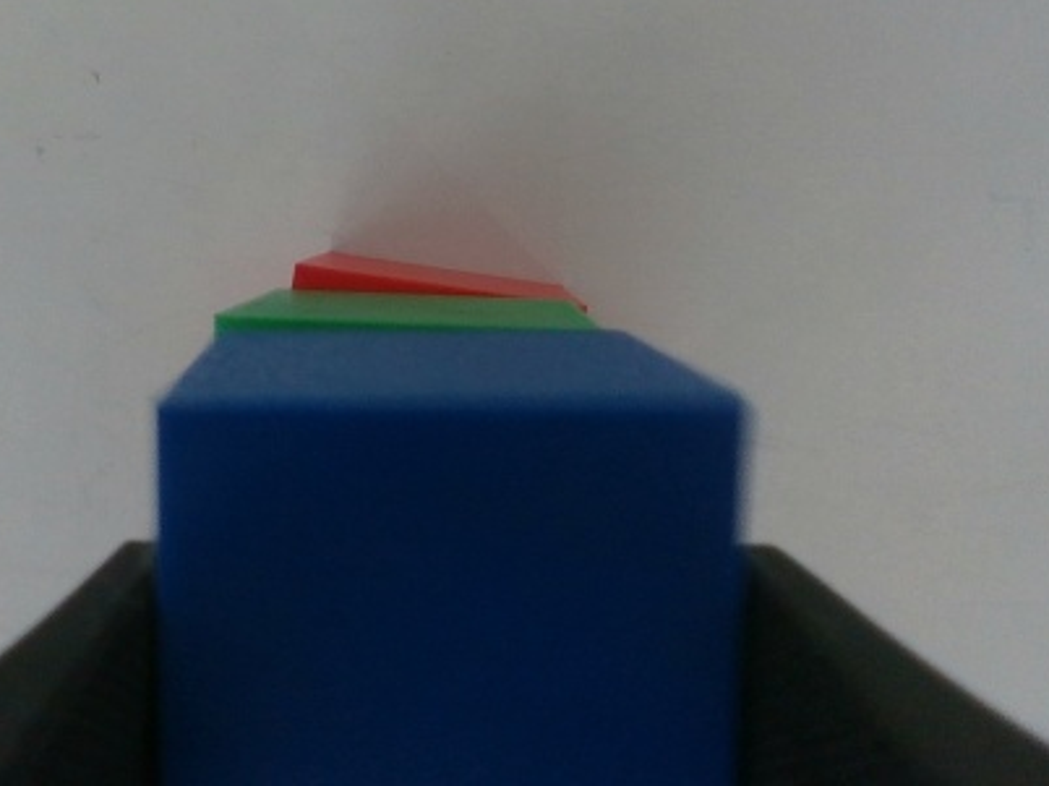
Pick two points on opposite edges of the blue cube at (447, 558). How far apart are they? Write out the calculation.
Physical size ≈ 5.0 cm
Edge pixels: (160, 558), (739, 558)
Size in the image = 739 - 160 = 579 px
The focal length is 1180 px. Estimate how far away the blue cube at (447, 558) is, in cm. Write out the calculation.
Distance = focal length * physical size / size in the image = 1180 * 5.0 / 579 = 10.2 cm
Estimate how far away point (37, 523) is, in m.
0.253
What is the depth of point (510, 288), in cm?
23.9
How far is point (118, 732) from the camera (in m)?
0.099
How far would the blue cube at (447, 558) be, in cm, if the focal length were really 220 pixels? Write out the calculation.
Distance = focal length * physical size / size in the image = 220 * 5.0 / 579 = 1.9 cm
